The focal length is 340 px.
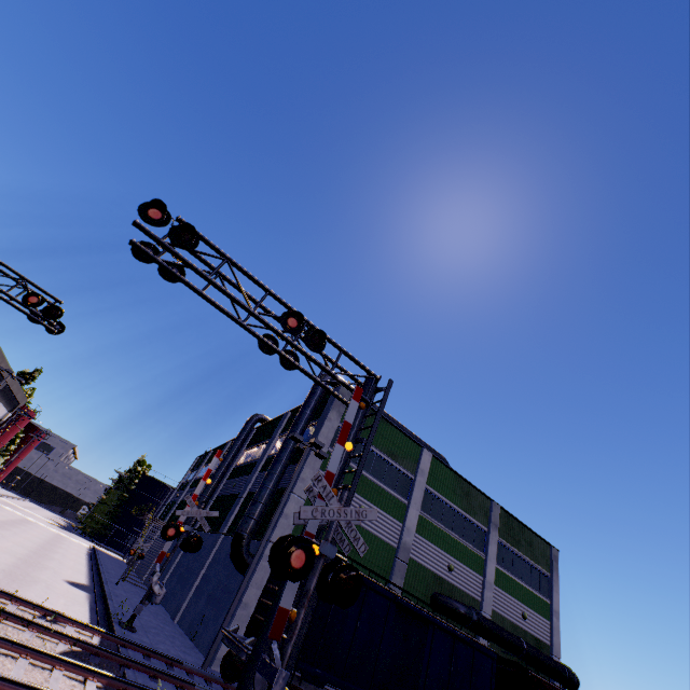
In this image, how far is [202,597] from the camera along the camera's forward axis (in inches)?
771

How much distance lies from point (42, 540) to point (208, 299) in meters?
34.0

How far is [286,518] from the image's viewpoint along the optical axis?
18016 mm

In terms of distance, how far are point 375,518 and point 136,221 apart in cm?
890

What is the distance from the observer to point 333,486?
8883mm

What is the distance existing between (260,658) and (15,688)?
4.32 metres

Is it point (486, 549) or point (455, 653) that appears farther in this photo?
point (486, 549)

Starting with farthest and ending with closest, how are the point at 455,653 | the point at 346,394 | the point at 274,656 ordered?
the point at 346,394
the point at 455,653
the point at 274,656

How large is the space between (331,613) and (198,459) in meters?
45.1

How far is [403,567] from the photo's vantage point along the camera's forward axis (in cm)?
2083

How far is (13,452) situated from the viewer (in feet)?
234

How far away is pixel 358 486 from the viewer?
21344mm

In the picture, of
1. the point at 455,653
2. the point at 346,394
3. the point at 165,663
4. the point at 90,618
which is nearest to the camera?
the point at 165,663

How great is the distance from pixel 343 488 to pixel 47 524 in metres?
59.6

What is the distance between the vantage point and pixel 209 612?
17.7 meters

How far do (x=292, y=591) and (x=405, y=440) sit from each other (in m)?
19.4

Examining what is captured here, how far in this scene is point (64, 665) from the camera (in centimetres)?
781

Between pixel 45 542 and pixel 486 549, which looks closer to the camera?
pixel 486 549

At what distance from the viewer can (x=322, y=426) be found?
21250mm

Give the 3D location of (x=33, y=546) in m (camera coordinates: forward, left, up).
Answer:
(24.19, 21.81, -14.10)

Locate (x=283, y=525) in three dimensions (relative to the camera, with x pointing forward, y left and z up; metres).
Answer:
(17.78, 3.20, -9.31)

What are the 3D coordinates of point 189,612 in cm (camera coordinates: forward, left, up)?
(1967, 888, -1528)

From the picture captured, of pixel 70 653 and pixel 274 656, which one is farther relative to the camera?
pixel 70 653
